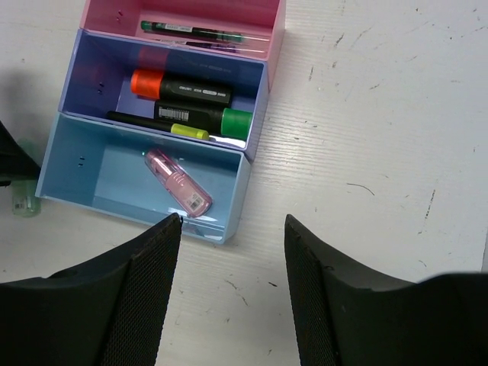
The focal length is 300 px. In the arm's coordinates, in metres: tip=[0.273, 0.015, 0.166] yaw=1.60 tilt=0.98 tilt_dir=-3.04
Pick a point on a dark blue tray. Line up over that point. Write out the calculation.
Dark blue tray: at (91, 76)
Spot straight below the gripper: (255, 216)
Offset right in the picture ≈ -0.149 m
Offset up in the picture ≈ 0.129 m
Picture right, in the arm's axes = (cos(yaw), sin(yaw)) = (cos(1.60), sin(1.60)) = (-0.029, 1.000)
Picture up, in the arm's axes = (-sin(yaw), cos(yaw)) = (-1.000, -0.029)
Move = offset right × picture right + offset up × picture up = -0.149 × (-0.029, 1.000) + 0.129 × (-1.000, -0.029) = (-0.125, -0.153) m
New position = tip + move = (0.273, 0.015) + (-0.125, -0.153) = (0.148, -0.138) m
Length of the move = √((-0.125)² + (-0.153)²) = 0.198 m
Lined up before the move (within 0.02 m)? 0.198 ≥ 0.02, so no
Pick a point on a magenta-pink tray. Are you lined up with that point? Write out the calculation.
Magenta-pink tray: at (107, 14)
Spot straight below the gripper: (255, 216)
Offset right in the picture ≈ -0.136 m
Offset up in the picture ≈ 0.188 m
Picture right, in the arm's axes = (cos(yaw), sin(yaw)) = (cos(1.60), sin(1.60)) = (-0.029, 1.000)
Picture up, in the arm's axes = (-sin(yaw), cos(yaw)) = (-1.000, -0.029)
Move = offset right × picture right + offset up × picture up = -0.136 × (-0.029, 1.000) + 0.188 × (-1.000, -0.029) = (-0.184, -0.141) m
New position = tip + move = (0.273, 0.015) + (-0.184, -0.141) = (0.089, -0.126) m
Length of the move = √((-0.184)² + (-0.141)²) = 0.232 m
Lined up (within 0.02 m)? 0.232 ≥ 0.02, so no
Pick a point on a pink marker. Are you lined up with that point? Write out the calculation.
Pink marker: at (177, 182)
Spot straight below the gripper: (255, 216)
Offset right in the picture ≈ -0.077 m
Offset up in the picture ≈ 0.034 m
Picture right, in the arm's axes = (cos(yaw), sin(yaw)) = (cos(1.60), sin(1.60)) = (-0.029, 1.000)
Picture up, in the arm's axes = (-sin(yaw), cos(yaw)) = (-1.000, -0.029)
Move = offset right × picture right + offset up × picture up = -0.077 × (-0.029, 1.000) + 0.034 × (-1.000, -0.029) = (-0.032, -0.078) m
New position = tip + move = (0.273, 0.015) + (-0.032, -0.078) = (0.241, -0.063) m
Length of the move = √((-0.032)² + (-0.078)²) = 0.084 m
Lined up (within 0.02 m)? 0.084 ≥ 0.02, so no
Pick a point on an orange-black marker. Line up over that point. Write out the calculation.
Orange-black marker: at (178, 88)
Spot straight below the gripper: (255, 216)
Offset right in the picture ≈ -0.076 m
Offset up in the picture ≈ 0.128 m
Picture right, in the arm's axes = (cos(yaw), sin(yaw)) = (cos(1.60), sin(1.60)) = (-0.029, 1.000)
Picture up, in the arm's axes = (-sin(yaw), cos(yaw)) = (-1.000, -0.029)
Move = offset right × picture right + offset up × picture up = -0.076 × (-0.029, 1.000) + 0.128 × (-1.000, -0.029) = (-0.126, -0.080) m
New position = tip + move = (0.273, 0.015) + (-0.126, -0.080) = (0.147, -0.065) m
Length of the move = √((-0.126)² + (-0.080)²) = 0.149 m
Lined up before the move (within 0.02 m)? 0.149 ≥ 0.02, so no
